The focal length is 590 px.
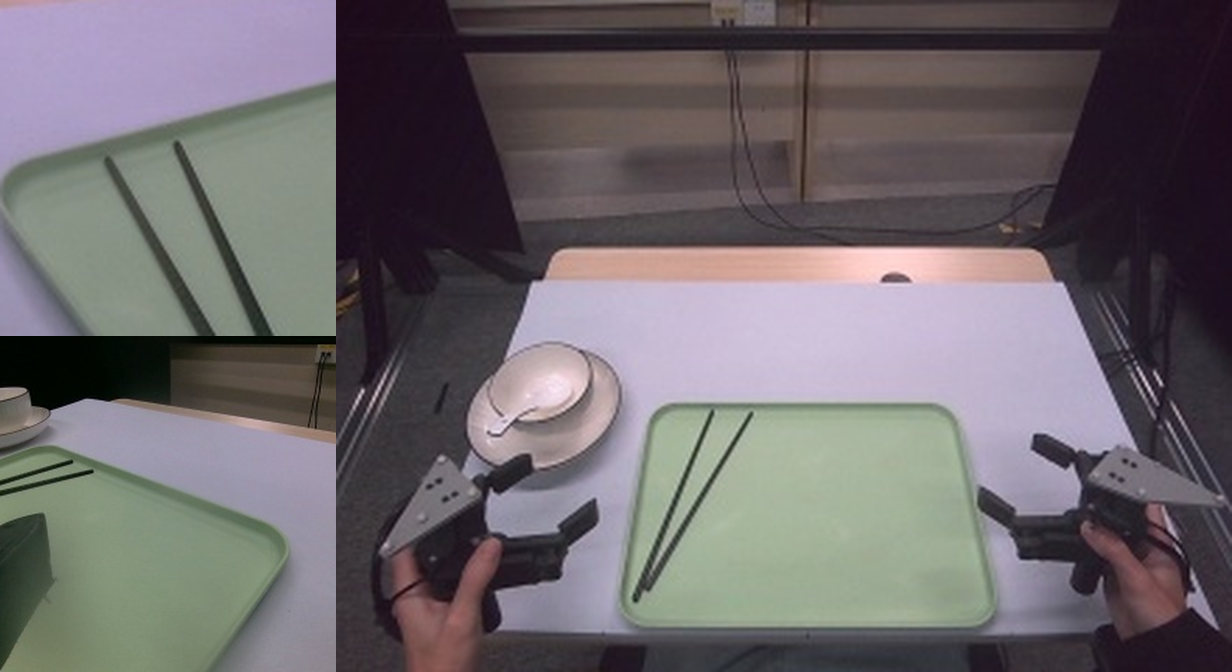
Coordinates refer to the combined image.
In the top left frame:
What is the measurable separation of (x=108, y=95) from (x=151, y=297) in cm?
18.1

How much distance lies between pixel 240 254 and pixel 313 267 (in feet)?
0.116

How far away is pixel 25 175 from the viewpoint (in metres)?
0.298

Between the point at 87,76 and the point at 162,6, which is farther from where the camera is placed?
the point at 162,6

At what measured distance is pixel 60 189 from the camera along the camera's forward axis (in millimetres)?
299

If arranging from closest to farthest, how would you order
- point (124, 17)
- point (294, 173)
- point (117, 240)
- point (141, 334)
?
point (141, 334) < point (117, 240) < point (294, 173) < point (124, 17)

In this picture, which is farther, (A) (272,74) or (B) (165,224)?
(A) (272,74)

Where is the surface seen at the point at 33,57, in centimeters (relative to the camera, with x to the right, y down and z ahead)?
(-10.0, -8.1, 42.3)

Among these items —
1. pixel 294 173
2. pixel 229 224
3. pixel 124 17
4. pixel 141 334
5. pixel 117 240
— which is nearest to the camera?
pixel 141 334

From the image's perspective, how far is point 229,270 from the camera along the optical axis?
0.899ft

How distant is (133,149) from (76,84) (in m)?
0.086

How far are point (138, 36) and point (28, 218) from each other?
253 millimetres

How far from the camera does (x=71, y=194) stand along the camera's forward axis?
0.978 ft

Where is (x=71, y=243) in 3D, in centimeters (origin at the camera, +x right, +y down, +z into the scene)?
(-4.5, 3.5, 26.9)

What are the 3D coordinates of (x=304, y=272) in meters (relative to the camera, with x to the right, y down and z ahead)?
(0.064, 0.049, 0.283)

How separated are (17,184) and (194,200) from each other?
9.4 cm

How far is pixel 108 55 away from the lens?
448mm

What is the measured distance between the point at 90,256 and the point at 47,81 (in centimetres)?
17.2

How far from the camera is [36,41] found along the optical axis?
1.464ft

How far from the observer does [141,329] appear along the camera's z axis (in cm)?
23.6

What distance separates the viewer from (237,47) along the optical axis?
1.656 feet

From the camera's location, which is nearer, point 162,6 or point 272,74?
point 272,74

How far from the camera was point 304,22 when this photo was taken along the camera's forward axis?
0.583 metres
